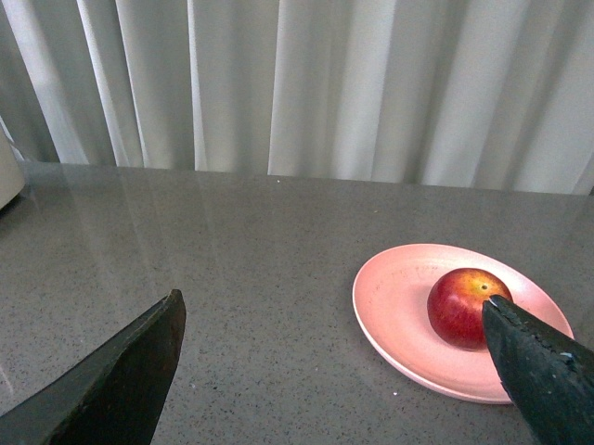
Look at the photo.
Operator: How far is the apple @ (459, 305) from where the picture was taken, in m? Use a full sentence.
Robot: The apple @ (459, 305) appears at a camera distance of 0.354 m.
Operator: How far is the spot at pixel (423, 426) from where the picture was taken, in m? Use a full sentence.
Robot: The spot at pixel (423, 426) appears at a camera distance of 0.315 m.
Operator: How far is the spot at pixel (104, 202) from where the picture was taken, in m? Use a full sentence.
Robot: The spot at pixel (104, 202) appears at a camera distance of 0.649 m.
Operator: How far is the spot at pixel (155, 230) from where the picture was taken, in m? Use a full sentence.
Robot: The spot at pixel (155, 230) appears at a camera distance of 0.574 m.
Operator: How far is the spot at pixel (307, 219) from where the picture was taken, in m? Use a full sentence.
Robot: The spot at pixel (307, 219) appears at a camera distance of 0.608 m.
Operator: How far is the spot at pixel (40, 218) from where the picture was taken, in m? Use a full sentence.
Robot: The spot at pixel (40, 218) appears at a camera distance of 0.604 m.
